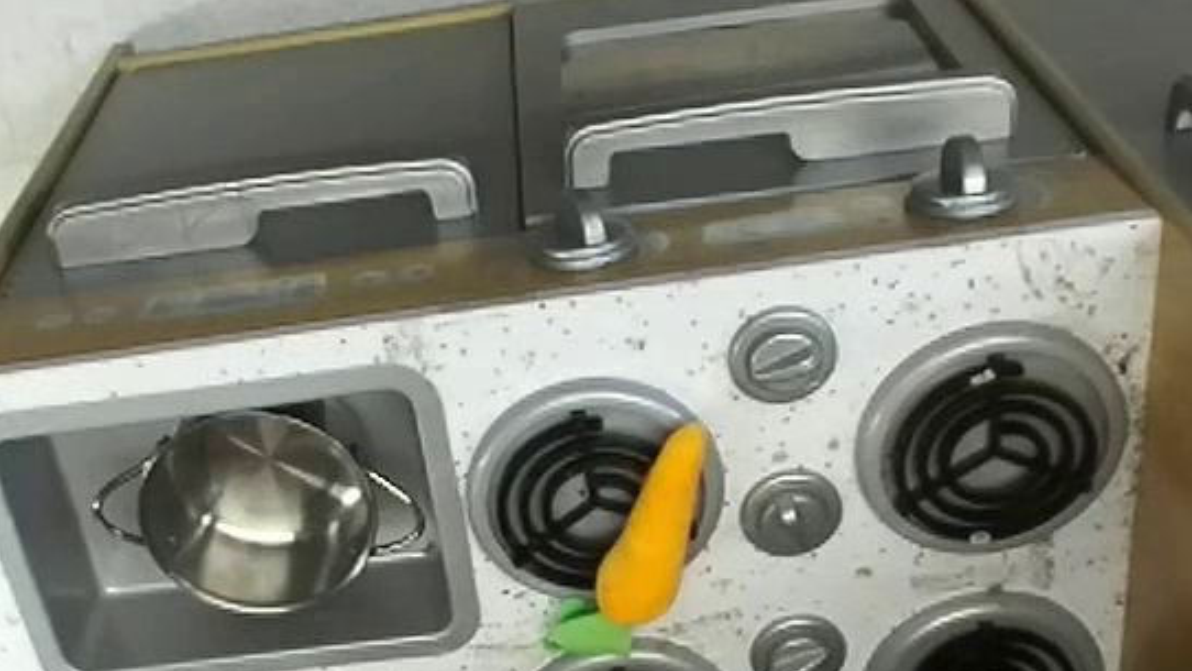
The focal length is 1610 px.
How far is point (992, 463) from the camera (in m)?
0.83
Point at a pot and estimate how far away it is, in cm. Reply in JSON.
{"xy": [260, 520], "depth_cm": 88.9}
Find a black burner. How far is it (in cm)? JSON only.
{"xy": [557, 502], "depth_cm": 85.3}
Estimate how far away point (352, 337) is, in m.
0.81
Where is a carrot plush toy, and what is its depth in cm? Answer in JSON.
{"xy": [656, 526], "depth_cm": 84.3}
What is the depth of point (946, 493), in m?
0.84
